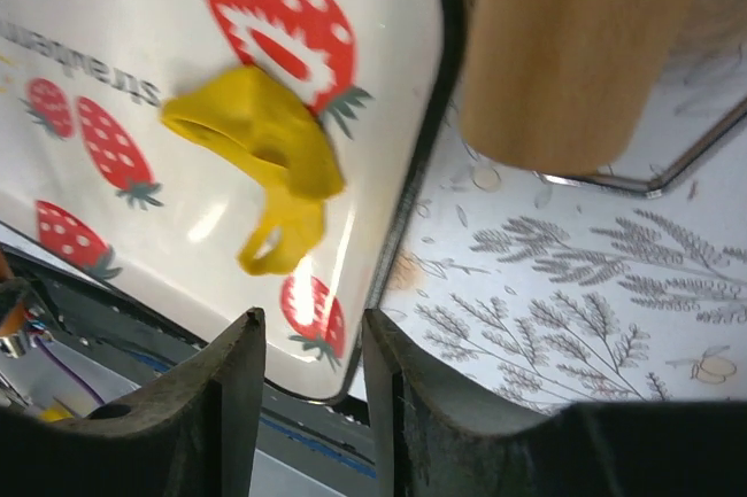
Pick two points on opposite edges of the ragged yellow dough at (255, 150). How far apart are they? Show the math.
Real size ≈ 8.1 cm
Endpoints: (216, 78), (310, 250)
Size in the image = √((310 − 216)² + (250 − 78)²) = 196 px
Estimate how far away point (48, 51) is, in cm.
23.2
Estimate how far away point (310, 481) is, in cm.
41.5
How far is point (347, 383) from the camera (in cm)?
26.0
